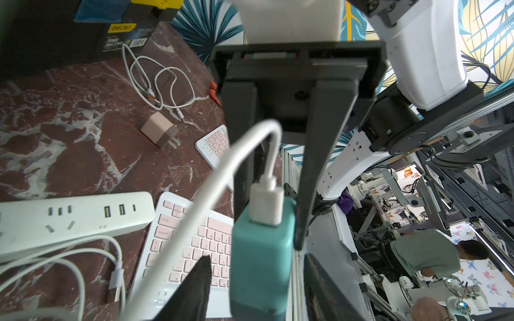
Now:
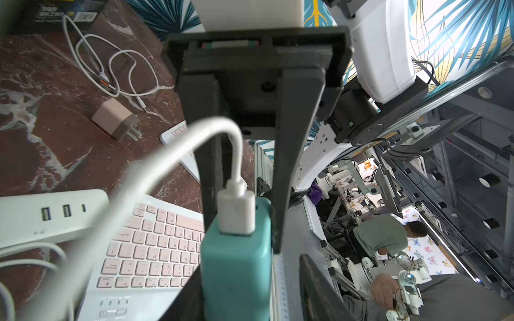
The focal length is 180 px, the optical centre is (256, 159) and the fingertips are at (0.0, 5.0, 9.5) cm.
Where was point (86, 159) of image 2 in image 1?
[136, 165]
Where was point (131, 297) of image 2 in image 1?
[169, 290]
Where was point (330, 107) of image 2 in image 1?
[361, 117]
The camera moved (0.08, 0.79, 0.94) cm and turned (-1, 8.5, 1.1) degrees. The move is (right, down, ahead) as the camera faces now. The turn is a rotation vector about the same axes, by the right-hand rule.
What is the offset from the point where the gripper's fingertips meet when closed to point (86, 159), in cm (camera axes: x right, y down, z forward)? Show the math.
Same point in image 1: (136, 165)
Lens distortion: small
Without the rotation = (136, 165) rotated by (1, -8.5, -1.1) degrees = (93, 165)
Disparity in x = 93 - 86 = 7 px, too small to triangulate
Estimated depth: about 23.6 cm
Right of the camera = (x - centre x) * depth / focal length = (86 - 256) * 23.6 / 180 = -22.3 cm
Down from the camera = (y - centre y) * depth / focal length = (159 - 159) * 23.6 / 180 = 0.0 cm
From the fingertips = (right, down, depth) - fingertips = (-22.3, 0.0, 23.6) - (0.0, 5.0, 9.5) = (-22.3, -5.0, 14.1) cm
Between the fingers? no
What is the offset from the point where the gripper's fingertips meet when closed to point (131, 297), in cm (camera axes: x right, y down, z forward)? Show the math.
Same point in image 1: (169, 290)
Lens distortion: small
Without the rotation = (169, 290) rotated by (1, -8.5, -1.1) degrees = (138, 298)
Disparity in x = 138 - 131 = 7 px, too small to triangulate
Estimated depth: about 20.4 cm
Right of the camera: about -14.1 cm
Down from the camera: about 14.7 cm
From the fingertips = (right, down, depth) - fingertips = (-14.1, 14.7, 20.4) - (0.0, 5.0, 9.5) = (-14.1, 9.7, 10.9) cm
Between the fingers? no
